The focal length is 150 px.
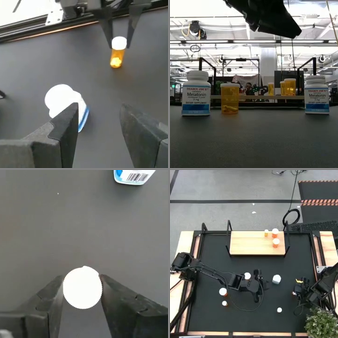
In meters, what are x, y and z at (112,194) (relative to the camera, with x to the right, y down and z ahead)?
(0.031, -0.068, 0.176)

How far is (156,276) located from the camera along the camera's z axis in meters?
0.17

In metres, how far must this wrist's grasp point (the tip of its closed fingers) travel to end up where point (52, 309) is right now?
0.05

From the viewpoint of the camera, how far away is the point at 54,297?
6.8cm

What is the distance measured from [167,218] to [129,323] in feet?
0.49

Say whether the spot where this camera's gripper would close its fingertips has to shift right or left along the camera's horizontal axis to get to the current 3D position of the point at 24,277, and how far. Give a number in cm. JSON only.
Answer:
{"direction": "left", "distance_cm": 6.2}

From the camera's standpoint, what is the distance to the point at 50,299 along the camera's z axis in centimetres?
6.6

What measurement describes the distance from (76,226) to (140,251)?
7.4 cm

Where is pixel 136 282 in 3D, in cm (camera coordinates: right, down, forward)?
(5.5, 3.0, 16.7)

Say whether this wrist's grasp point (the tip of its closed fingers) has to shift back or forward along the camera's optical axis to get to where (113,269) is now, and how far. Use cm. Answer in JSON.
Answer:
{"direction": "forward", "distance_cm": 5.7}

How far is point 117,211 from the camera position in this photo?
17.4 cm

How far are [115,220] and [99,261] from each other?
0.161 ft

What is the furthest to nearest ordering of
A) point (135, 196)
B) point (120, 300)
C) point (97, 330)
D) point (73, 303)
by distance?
point (135, 196) > point (97, 330) > point (73, 303) > point (120, 300)

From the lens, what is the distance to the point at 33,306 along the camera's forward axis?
5.9 centimetres

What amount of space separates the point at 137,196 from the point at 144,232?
4.1 cm

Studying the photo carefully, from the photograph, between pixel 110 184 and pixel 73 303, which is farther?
pixel 110 184

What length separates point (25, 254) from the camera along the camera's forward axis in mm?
160

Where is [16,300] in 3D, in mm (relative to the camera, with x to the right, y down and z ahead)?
(-72, 50, 154)

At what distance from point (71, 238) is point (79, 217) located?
2.5cm

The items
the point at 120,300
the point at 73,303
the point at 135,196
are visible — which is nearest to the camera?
the point at 120,300

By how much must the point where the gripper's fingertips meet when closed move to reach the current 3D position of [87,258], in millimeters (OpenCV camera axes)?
(6, -14, 56)

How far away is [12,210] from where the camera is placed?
0.16 m

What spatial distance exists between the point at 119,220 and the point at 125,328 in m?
0.13

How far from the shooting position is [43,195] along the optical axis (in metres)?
0.17

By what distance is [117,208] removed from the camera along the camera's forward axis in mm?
174

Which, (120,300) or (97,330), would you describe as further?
(97,330)

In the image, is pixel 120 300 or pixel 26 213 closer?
pixel 120 300
